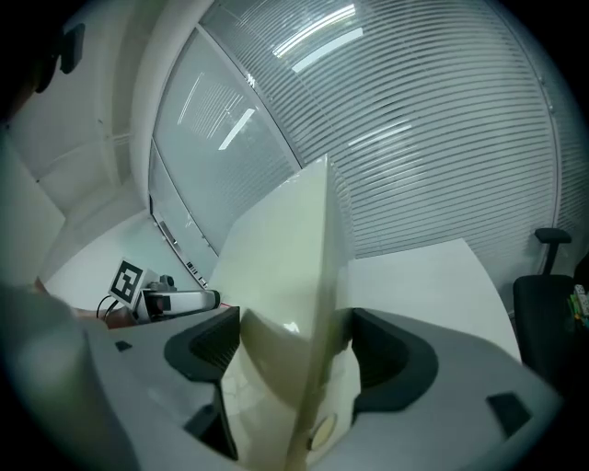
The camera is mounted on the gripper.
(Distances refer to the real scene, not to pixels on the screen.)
| direct distance the point at (x=357, y=190)–the point at (x=255, y=316) | 47 cm |
| farther from lens, the point at (x=386, y=304) or the point at (x=255, y=316) | the point at (x=386, y=304) |
| camera range to the point at (x=357, y=190) | 44 cm |
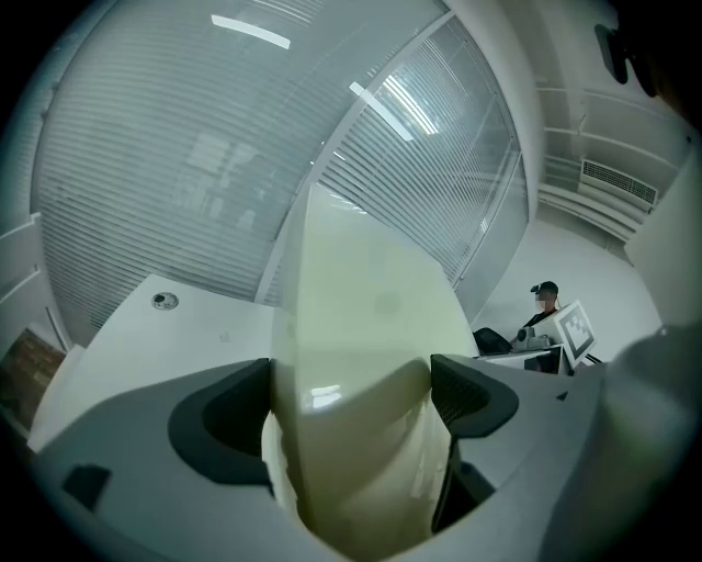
| direct distance the point at (x=475, y=321)–the point at (x=222, y=192) | 235 cm |
| farther from lens, the point at (x=246, y=231) or the point at (x=389, y=205) | the point at (x=389, y=205) |
| camera range to the point at (x=222, y=192) | 32 cm |
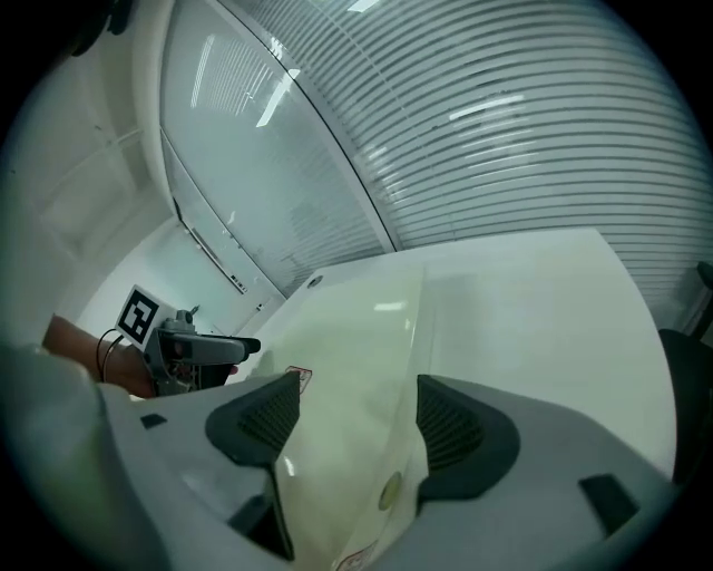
| direct distance the point at (x=224, y=239)–the point at (x=406, y=257) | 136 cm |
| farther from lens, the point at (x=502, y=342) or the point at (x=343, y=269) | the point at (x=343, y=269) |
| camera range to the point at (x=272, y=325) | 48 cm |
